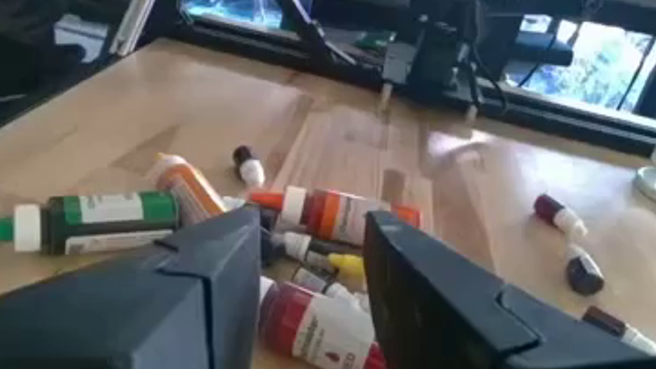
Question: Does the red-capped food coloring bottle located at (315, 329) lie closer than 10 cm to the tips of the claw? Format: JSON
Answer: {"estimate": false}

